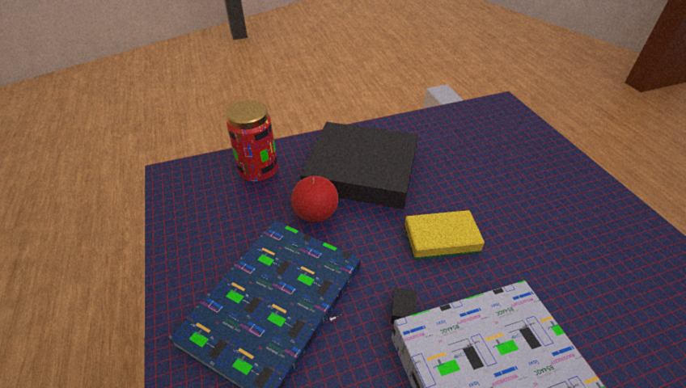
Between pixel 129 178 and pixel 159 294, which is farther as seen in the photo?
pixel 129 178

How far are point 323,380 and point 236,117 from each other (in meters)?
0.392

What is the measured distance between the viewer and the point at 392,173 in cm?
66.0

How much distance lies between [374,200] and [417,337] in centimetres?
25.4

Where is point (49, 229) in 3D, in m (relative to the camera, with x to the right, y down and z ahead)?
(-1.116, 0.134, 1.550)

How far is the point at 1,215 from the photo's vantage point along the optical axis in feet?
5.257

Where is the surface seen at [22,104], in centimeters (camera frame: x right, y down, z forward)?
(-171.1, -47.7, 217.4)

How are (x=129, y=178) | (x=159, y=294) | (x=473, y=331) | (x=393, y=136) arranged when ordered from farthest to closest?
(x=129, y=178) → (x=393, y=136) → (x=159, y=294) → (x=473, y=331)

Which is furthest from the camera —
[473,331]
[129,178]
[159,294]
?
[129,178]

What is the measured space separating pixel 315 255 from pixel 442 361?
0.710ft

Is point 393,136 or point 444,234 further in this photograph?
point 393,136

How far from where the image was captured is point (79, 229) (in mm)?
1550

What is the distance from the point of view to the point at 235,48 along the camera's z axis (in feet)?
8.670

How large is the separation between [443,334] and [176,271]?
1.211 ft

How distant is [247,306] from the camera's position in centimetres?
50.9

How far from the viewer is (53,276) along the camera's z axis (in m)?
1.399

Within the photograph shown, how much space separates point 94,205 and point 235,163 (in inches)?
47.63

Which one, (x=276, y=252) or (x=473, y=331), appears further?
(x=276, y=252)

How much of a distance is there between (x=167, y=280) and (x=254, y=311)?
146 mm

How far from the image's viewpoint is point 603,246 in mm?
601

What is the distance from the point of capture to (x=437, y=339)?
0.452m

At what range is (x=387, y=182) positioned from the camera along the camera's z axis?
645mm

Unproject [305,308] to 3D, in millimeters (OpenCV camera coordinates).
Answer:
(-47, 143, 507)
